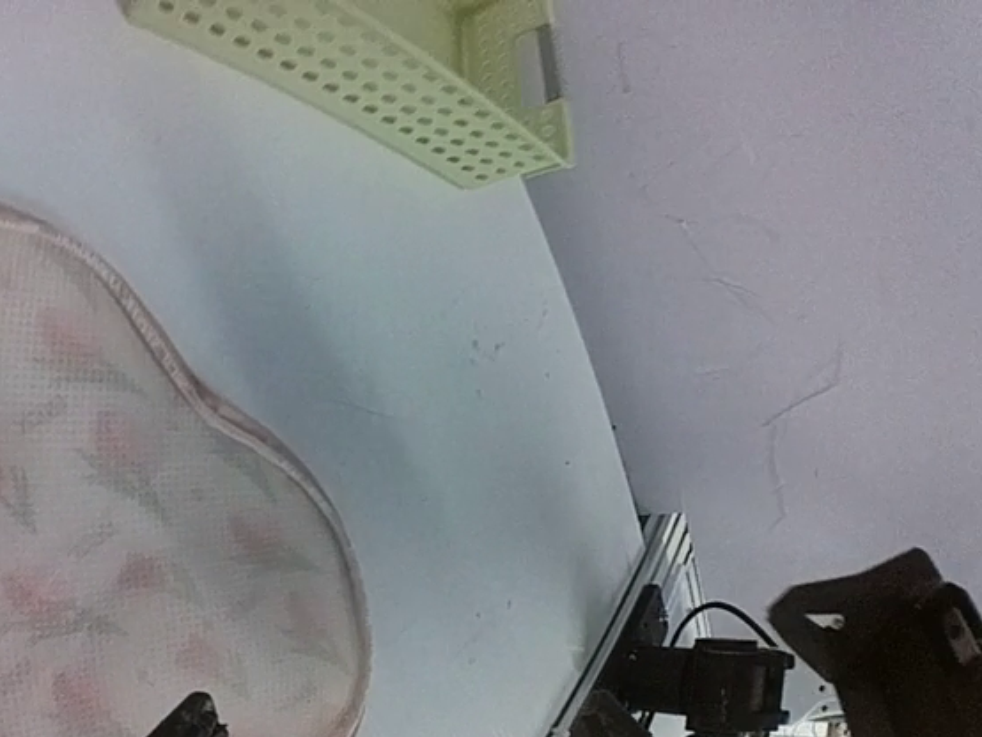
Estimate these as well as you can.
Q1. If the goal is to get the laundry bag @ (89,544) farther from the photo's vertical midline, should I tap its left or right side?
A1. right

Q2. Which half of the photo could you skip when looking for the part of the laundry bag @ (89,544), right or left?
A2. right

